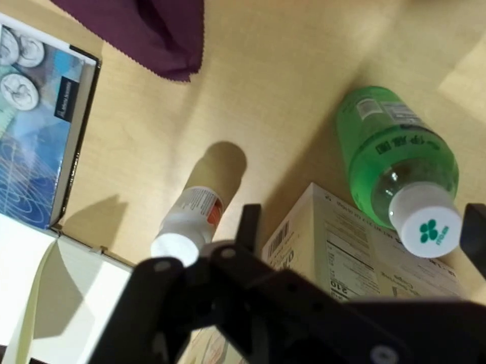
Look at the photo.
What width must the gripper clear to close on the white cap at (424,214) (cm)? roughly 3.2 cm
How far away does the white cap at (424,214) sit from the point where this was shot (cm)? roughly 19.3 cm
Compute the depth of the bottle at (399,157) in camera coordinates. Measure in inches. roughly 8.8 in
